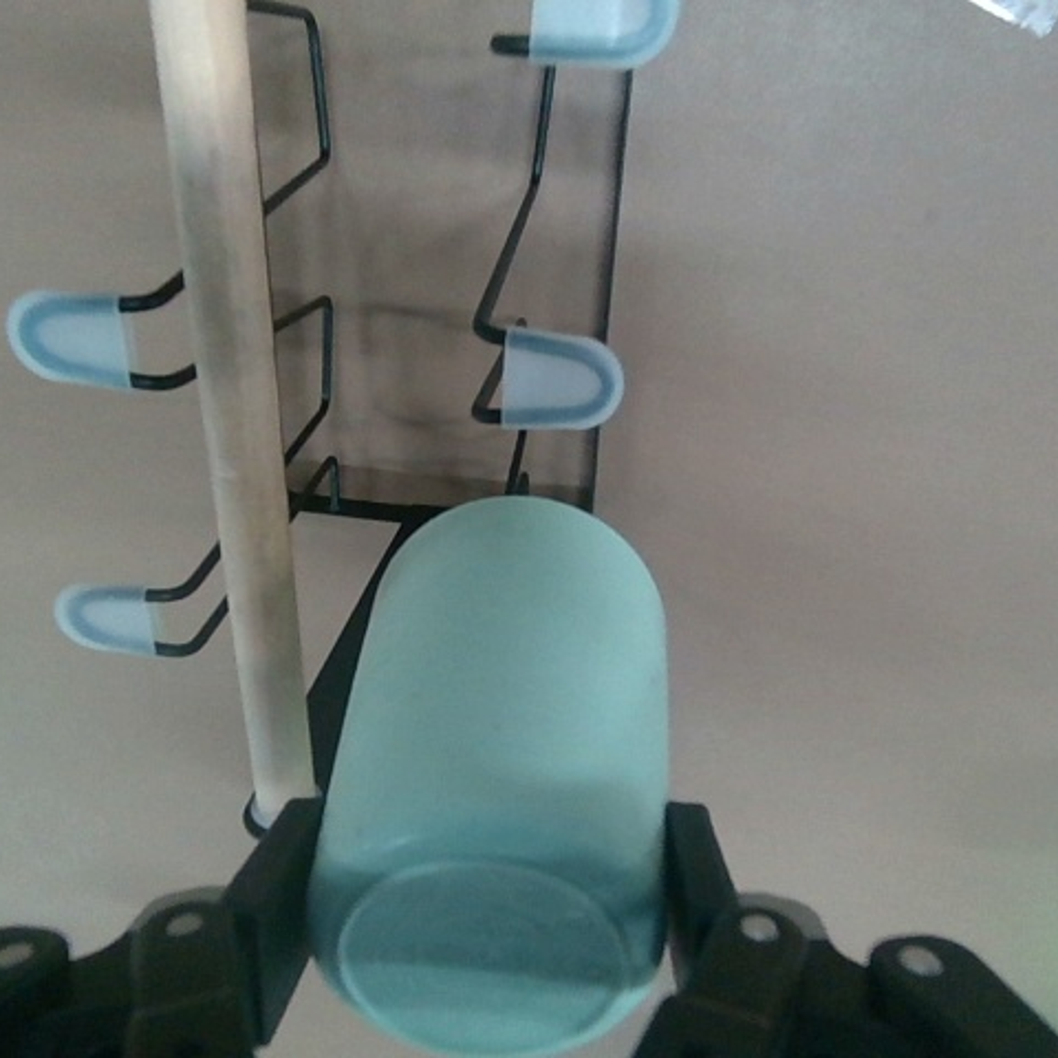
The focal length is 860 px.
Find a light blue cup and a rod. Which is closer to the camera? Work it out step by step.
Light blue cup: at (488, 915), depth ≈ 12.2 cm
Rod: at (203, 49), depth ≈ 14.7 cm
Depths: 12.2 < 14.7
Closer to the camera: light blue cup
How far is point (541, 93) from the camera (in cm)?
27.9
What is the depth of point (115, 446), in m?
0.353
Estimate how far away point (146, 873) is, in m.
0.485
